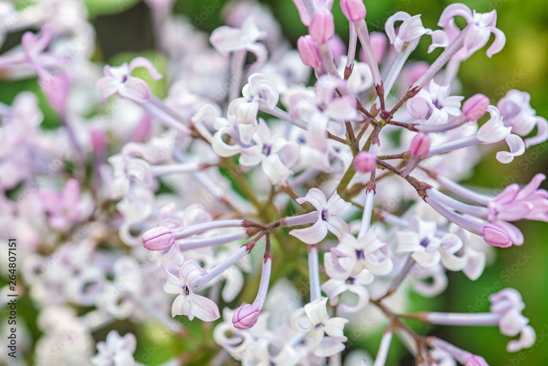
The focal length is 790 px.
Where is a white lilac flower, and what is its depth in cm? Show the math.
Location: (127, 81)
Endpoints: (96, 86), (161, 75)
Apparent size = sqrt((161 - 96)^2 + (86 - 75)^2) = 66 px
True size ≈ 1.0 cm
Distance = focal length * true size / apparent size = 790 * 1.0 / 66 = 12.0 cm
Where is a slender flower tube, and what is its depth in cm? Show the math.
Location: (365, 42)
Endpoints: (349, 1), (379, 86)
Apparent size = sqrt((379 - 349)^2 + (86 - 1)^2) = 90 px
True size ≈ 1.2 cm
Distance = focal length * true size / apparent size = 790 * 1.2 / 90 = 10.5 cm
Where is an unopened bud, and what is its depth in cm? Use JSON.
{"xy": [322, 26], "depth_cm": 10.4}
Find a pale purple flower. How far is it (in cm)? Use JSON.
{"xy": [358, 257], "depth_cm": 10.5}
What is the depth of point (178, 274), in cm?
10.9
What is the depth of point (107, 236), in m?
0.155
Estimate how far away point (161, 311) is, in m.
0.147
